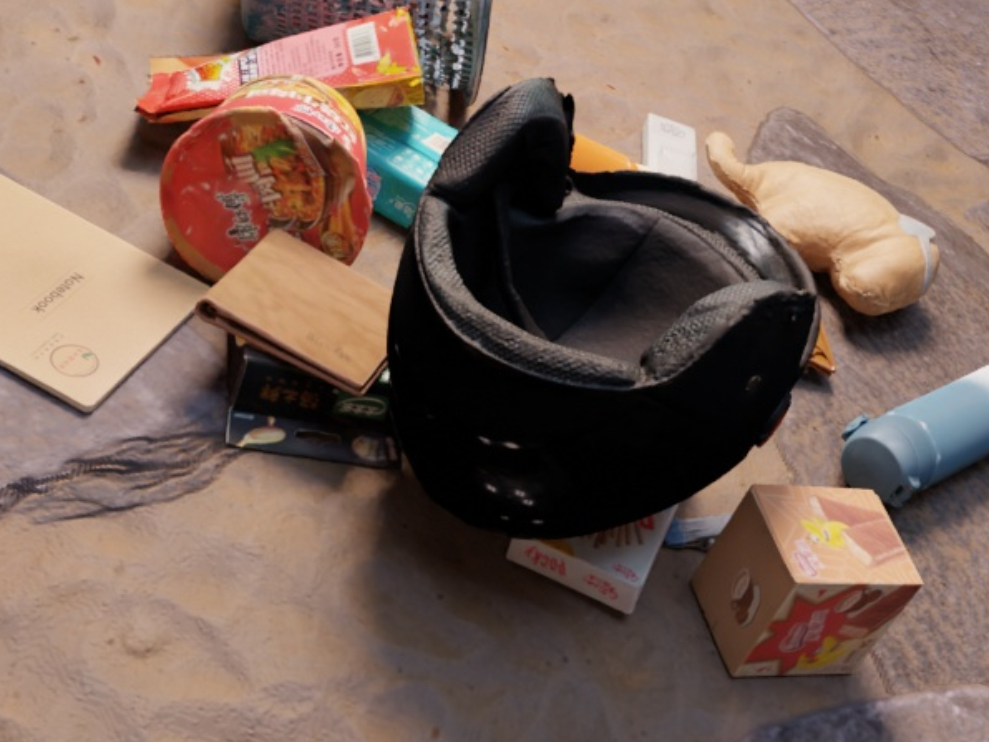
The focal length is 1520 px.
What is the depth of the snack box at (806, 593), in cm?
93.8
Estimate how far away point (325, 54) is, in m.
1.091
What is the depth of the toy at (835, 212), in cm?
131.0
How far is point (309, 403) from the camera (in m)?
0.940
